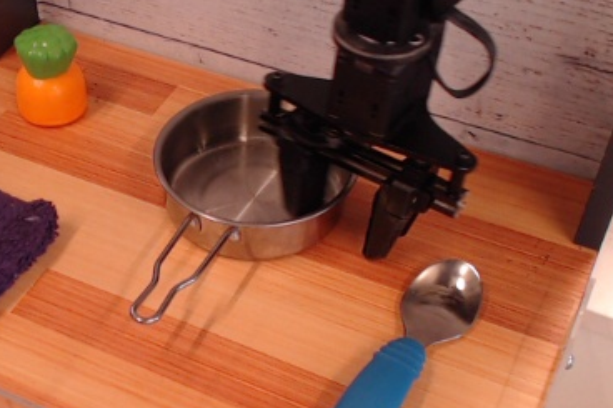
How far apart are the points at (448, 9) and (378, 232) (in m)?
0.107
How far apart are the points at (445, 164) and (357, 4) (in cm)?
7.7
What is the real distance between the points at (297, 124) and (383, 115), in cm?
5.1
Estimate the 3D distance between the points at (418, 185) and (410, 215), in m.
0.017
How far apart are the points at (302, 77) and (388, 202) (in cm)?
7.2
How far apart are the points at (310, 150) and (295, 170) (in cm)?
1.3
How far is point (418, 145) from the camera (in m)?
0.432
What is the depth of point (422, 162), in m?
0.441
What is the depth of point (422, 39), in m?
0.410
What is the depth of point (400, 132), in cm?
43.9
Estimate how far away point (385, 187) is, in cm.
44.1
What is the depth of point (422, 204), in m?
0.446
